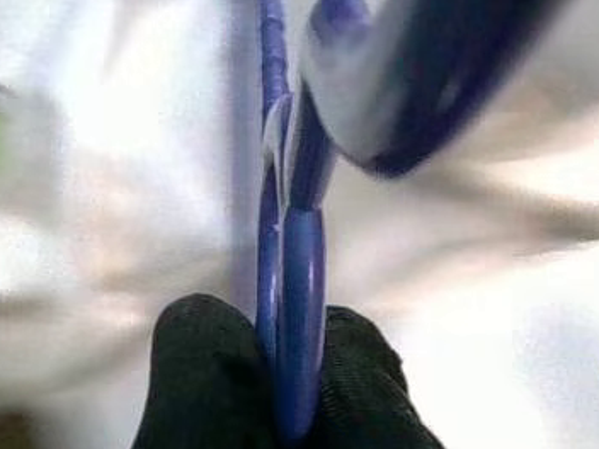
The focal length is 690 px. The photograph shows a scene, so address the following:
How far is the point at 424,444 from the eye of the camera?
6.7 cm

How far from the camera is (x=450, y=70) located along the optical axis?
0.189ft

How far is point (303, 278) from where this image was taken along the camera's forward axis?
0.070m

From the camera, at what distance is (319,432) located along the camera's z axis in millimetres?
67

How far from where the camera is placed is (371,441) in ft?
0.213

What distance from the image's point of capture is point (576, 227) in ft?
0.945

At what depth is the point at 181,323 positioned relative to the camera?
8.1 centimetres

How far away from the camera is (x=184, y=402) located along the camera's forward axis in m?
0.067

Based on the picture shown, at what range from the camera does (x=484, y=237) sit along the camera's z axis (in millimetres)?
282
